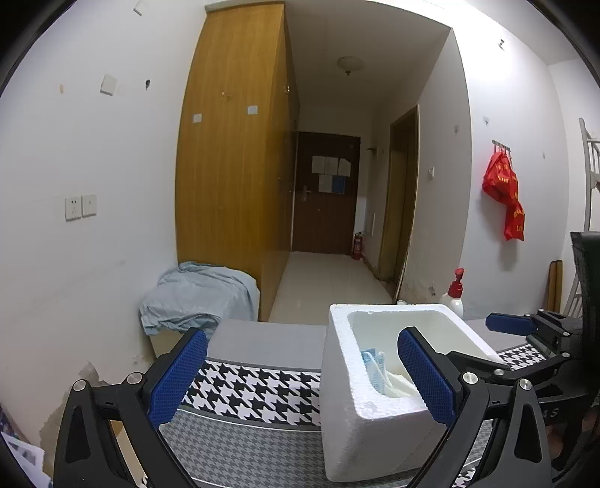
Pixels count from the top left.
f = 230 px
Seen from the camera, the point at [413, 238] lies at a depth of 1.98 meters.
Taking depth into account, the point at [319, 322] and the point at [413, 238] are 1.15 meters apart.
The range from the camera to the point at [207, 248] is 1.39 meters.
